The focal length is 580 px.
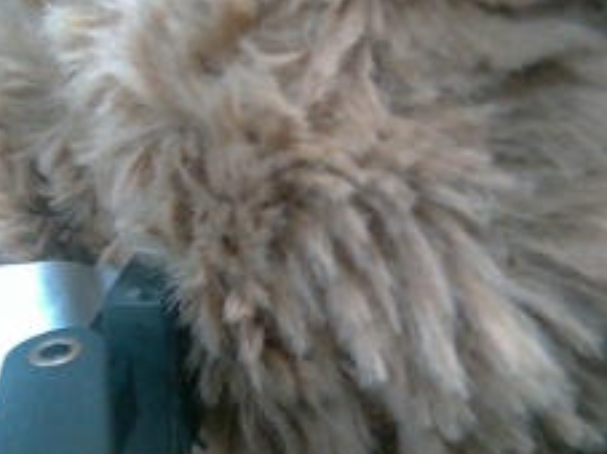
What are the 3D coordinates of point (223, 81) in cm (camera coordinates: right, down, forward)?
(-1.0, -1.7, 6.9)

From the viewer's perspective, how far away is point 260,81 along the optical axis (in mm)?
67

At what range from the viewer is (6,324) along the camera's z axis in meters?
0.09

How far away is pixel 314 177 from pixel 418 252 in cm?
1.4

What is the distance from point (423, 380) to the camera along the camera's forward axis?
0.07m

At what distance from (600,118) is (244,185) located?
40mm

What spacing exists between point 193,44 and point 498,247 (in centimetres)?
4.3

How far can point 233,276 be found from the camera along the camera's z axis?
71mm

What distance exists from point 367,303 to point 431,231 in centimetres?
1.1

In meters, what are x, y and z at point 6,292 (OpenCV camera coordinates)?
(-0.049, 0.011, 0.096)

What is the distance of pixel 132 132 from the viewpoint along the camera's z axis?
0.08 metres

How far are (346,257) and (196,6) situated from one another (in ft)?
0.12

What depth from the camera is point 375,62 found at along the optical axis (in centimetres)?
6.5

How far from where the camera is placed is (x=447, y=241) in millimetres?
64

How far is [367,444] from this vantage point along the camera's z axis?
70mm

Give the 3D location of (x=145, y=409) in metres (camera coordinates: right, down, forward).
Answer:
(-0.021, 0.025, 0.079)

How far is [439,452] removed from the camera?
6.7 centimetres
